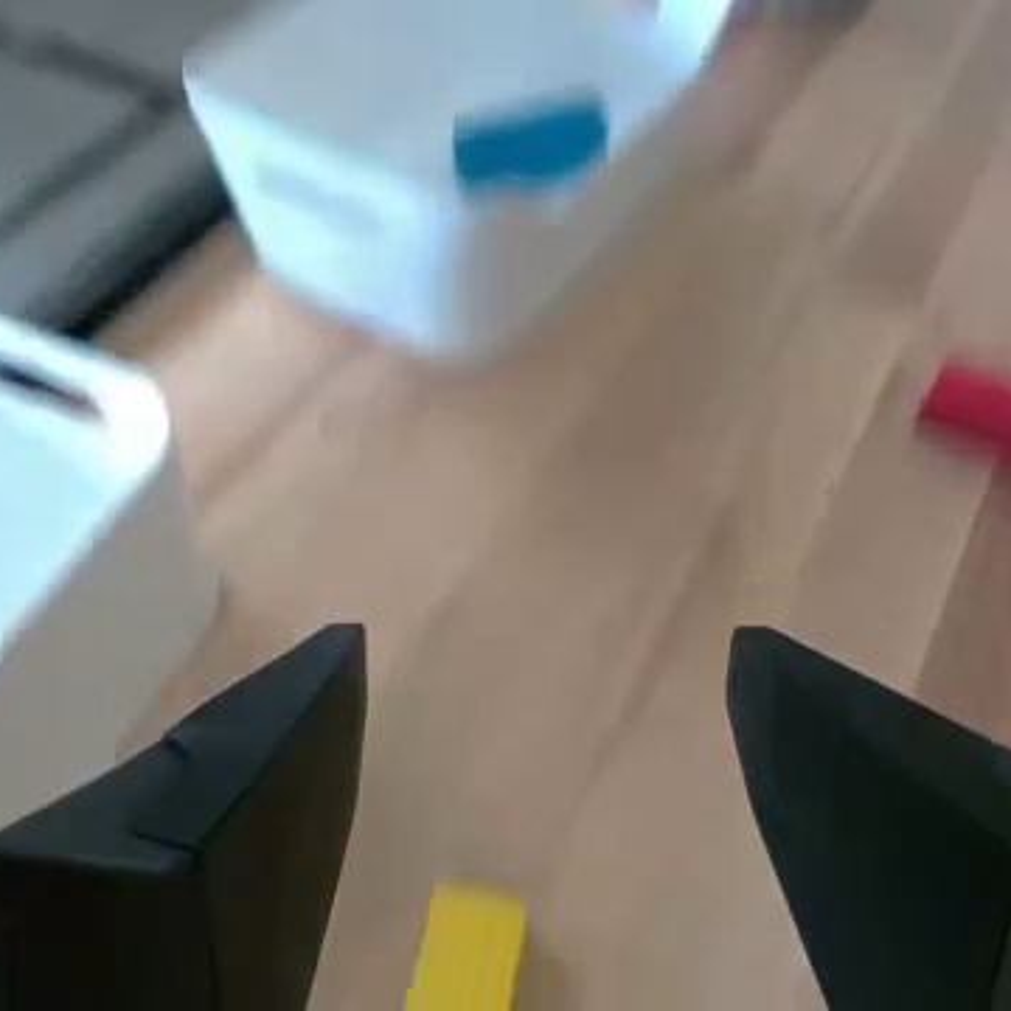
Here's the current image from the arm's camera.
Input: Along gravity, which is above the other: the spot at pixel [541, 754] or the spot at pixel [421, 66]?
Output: The spot at pixel [421, 66]
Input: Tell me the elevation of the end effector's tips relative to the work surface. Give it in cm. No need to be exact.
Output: 15 cm
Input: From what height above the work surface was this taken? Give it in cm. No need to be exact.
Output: 25 cm
